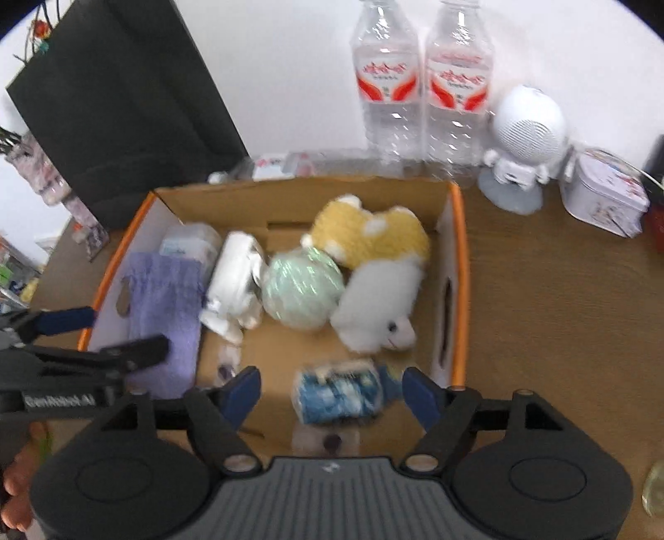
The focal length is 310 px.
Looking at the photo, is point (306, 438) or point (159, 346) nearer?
point (159, 346)

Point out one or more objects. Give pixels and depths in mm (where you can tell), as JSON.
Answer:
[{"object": "blue-white packet", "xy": [338, 391], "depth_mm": 224}, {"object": "orange-rimmed cardboard box", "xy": [458, 265], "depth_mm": 198}, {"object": "tin", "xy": [601, 195]}, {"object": "green ball", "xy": [305, 287], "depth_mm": 232}]

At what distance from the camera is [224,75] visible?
0.919 ft

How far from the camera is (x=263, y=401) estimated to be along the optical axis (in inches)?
9.81

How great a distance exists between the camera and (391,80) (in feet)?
0.71

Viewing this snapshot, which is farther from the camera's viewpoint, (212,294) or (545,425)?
(212,294)

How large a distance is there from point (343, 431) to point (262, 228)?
0.23m

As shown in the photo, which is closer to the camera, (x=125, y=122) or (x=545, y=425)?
(x=545, y=425)

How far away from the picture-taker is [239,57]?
25.7 centimetres

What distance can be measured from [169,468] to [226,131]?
401 millimetres

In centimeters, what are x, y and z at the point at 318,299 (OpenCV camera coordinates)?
(-1.0, 0.0, 23.3)

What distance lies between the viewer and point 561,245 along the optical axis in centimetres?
26.1

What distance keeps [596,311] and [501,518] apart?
0.988 ft

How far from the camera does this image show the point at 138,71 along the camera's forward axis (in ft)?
0.60

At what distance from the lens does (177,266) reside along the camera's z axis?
259 mm

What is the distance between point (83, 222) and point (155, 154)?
31.7cm

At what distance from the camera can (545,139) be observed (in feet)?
0.67

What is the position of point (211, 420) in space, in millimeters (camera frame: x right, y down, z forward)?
(-32, 32, 72)
